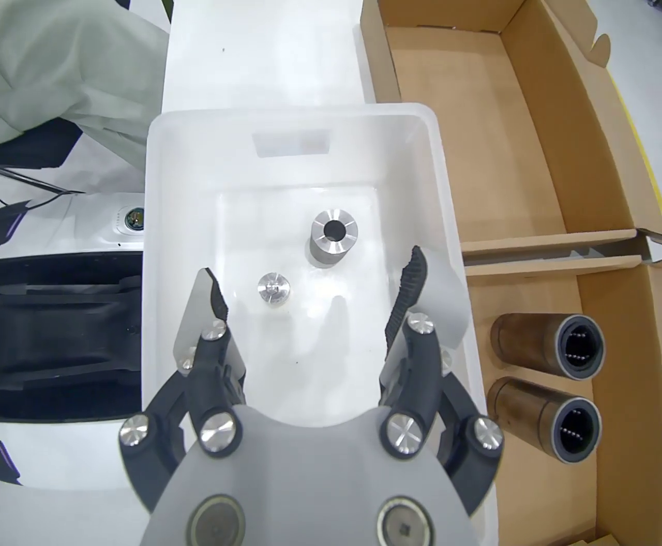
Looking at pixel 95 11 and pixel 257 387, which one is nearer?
pixel 257 387

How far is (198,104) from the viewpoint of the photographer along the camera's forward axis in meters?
0.269

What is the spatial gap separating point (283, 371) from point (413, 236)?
0.168 m

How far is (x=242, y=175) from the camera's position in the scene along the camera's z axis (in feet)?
0.756

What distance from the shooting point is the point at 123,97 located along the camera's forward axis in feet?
1.190

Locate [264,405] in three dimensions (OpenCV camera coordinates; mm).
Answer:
(-54, 130, 221)

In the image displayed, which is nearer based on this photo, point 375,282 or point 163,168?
point 163,168

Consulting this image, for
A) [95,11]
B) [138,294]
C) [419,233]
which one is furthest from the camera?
[138,294]

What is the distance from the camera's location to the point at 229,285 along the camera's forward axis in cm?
23.8

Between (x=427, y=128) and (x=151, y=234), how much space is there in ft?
0.637

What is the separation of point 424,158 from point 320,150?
83mm

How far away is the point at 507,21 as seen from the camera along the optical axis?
296 mm

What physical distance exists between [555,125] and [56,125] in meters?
0.740

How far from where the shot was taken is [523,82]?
0.963 ft

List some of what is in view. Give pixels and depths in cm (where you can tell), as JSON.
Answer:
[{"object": "small silver cap", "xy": [274, 288], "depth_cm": 19.2}, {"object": "cardboard box", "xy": [616, 331]}, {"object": "empty box", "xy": [466, 129], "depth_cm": 28.2}, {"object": "clear plastic bin", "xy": [290, 114]}, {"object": "short steel bushing", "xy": [334, 241], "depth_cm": 20.0}]

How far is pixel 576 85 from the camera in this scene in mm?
234

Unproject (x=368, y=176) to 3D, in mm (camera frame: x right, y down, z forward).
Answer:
(46, -88, 253)

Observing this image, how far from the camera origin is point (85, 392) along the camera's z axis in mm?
467
